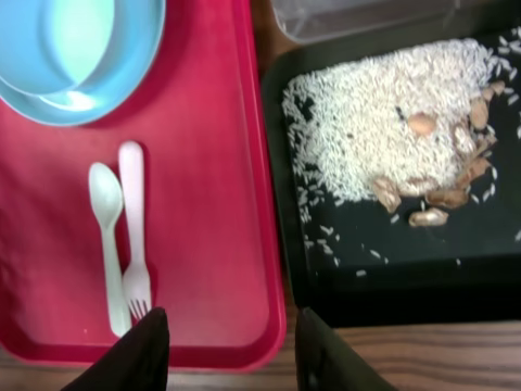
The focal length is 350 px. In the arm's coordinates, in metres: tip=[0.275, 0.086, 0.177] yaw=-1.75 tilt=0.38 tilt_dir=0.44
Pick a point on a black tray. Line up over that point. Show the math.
Black tray: at (515, 280)
Spot straight below the gripper: (283, 216)
Gap right in the picture ≈ 0.159 m
Gap up in the picture ≈ -0.040 m
Picture right, in the arm's axes = (cos(yaw), sin(yaw)) = (cos(-1.75), sin(-1.75)) = (-0.178, -0.984)
Picture up, in the arm's axes = (-sin(yaw), cos(yaw)) = (0.984, -0.178)
Move = gap right × picture right + gap up × picture up = 0.159 × (-0.178, -0.984) + (-0.040) × (0.984, -0.178) = (-0.068, -0.149) m
Target = tip + move = (0.275, 0.086) + (-0.068, -0.149) = (0.207, -0.063) m
Distance to move = √((-0.068)² + (-0.149)²) = 0.164 m
Lined up before the move (within 0.02 m)? 0.164 ≥ 0.02, so no
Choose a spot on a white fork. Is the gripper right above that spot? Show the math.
White fork: at (131, 166)
Spot straight below the gripper: (283, 216)
Gap right in the picture ≈ -0.128 m
Gap up in the picture ≈ 0.034 m
Picture right, in the arm's axes = (cos(yaw), sin(yaw)) = (cos(-1.75), sin(-1.75)) = (-0.178, -0.984)
Picture up, in the arm's axes = (-sin(yaw), cos(yaw)) = (0.984, -0.178)
Move = gap right × picture right + gap up × picture up = -0.128 × (-0.178, -0.984) + 0.034 × (0.984, -0.178) = (0.056, 0.120) m
Target = tip + move = (0.275, 0.086) + (0.056, 0.120) = (0.331, 0.206) m
Distance to move = √(0.056² + 0.120²) = 0.132 m
Lined up (within 0.02 m)? 0.132 ≥ 0.02, so no
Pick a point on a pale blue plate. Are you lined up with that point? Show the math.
Pale blue plate: at (68, 109)
Spot straight below the gripper: (283, 216)
Gap right in the picture ≈ -0.187 m
Gap up in the picture ≈ 0.083 m
Picture right, in the arm's axes = (cos(yaw), sin(yaw)) = (cos(-1.75), sin(-1.75)) = (-0.178, -0.984)
Picture up, in the arm's axes = (-sin(yaw), cos(yaw)) = (0.984, -0.178)
Move = gap right × picture right + gap up × picture up = -0.187 × (-0.178, -0.984) + 0.083 × (0.984, -0.178) = (0.115, 0.169) m
Target = tip + move = (0.275, 0.086) + (0.115, 0.169) = (0.390, 0.255) m
Distance to move = √(0.115² + 0.169²) = 0.204 m
Lined up (within 0.02 m)? 0.204 ≥ 0.02, so no
